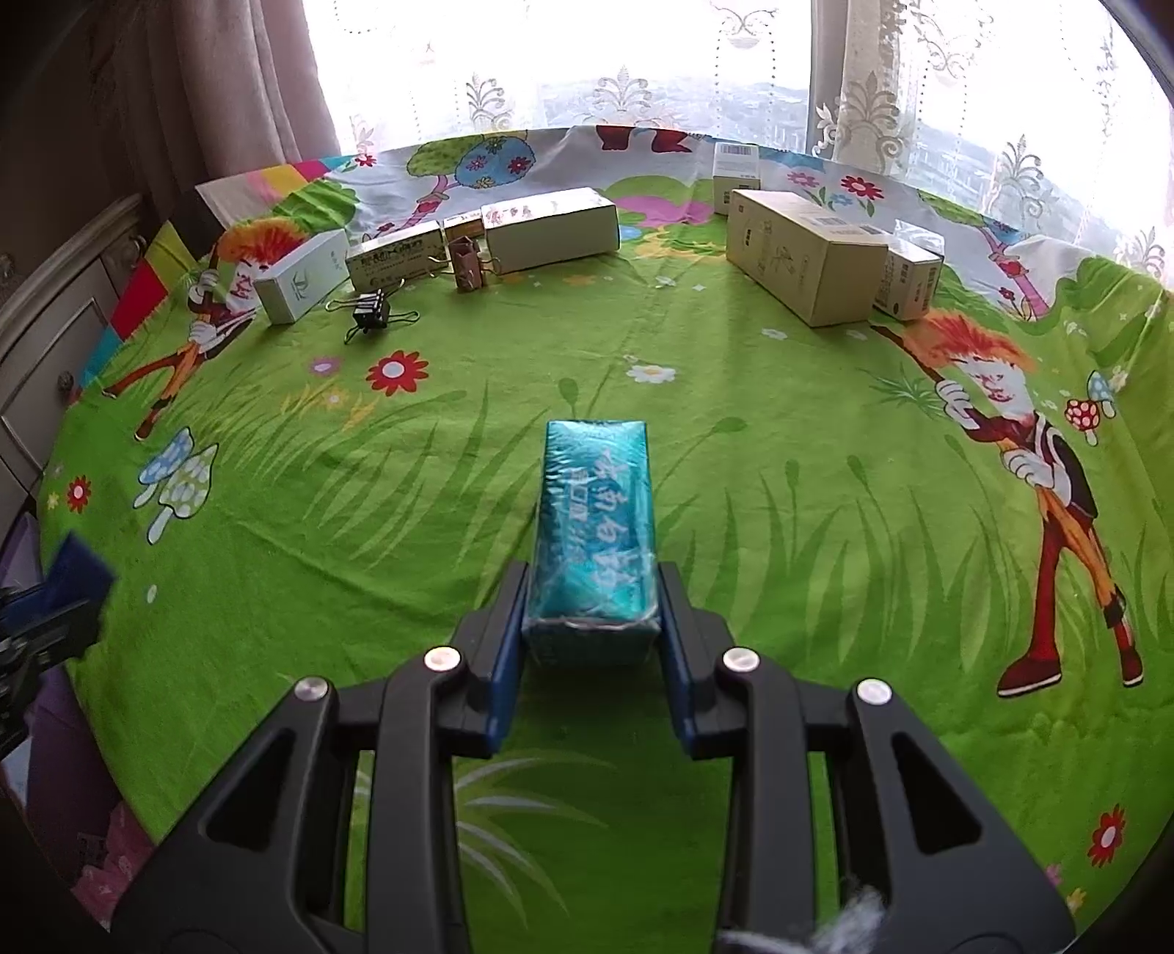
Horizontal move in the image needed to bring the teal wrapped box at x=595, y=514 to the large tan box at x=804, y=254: right.
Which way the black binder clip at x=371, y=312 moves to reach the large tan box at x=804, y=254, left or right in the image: right.
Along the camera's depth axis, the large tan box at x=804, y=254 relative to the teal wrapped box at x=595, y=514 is farther.
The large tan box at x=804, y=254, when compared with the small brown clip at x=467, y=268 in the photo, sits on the right.
